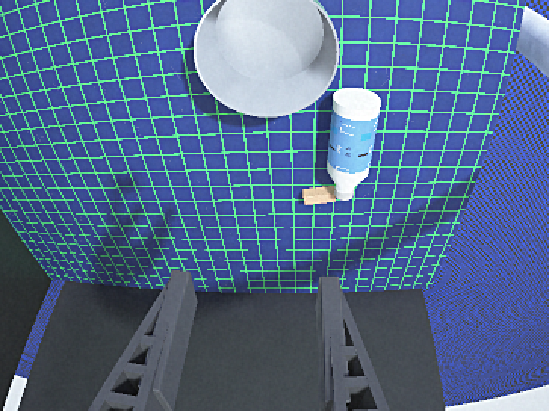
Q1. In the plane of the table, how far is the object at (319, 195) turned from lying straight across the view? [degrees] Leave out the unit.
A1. 11

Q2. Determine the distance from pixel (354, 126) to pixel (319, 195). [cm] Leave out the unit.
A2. 16.7

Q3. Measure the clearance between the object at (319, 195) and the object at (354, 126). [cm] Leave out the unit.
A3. 1.0

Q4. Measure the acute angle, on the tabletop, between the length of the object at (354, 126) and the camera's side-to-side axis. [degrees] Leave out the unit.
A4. 89

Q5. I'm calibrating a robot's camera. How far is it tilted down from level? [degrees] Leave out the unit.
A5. 45

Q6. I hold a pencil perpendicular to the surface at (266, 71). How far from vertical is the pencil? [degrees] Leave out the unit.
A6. 0

